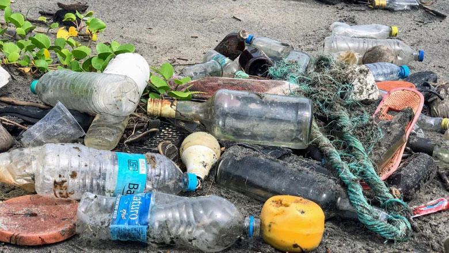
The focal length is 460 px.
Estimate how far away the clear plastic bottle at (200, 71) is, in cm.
349.4
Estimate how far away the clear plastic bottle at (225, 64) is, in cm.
358.8
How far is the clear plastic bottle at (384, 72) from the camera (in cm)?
359.2
